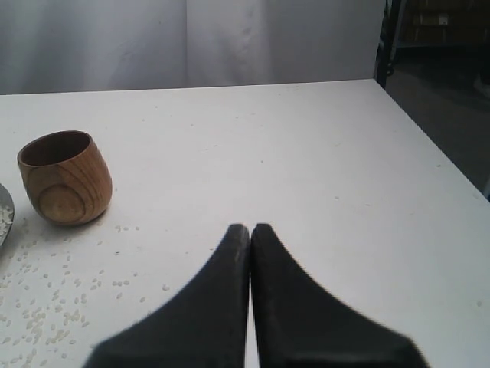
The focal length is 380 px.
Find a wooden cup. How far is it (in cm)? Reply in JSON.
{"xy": [66, 178], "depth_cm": 34.4}
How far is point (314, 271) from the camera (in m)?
0.345
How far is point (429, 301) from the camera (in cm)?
32.0
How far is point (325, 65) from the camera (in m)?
0.894
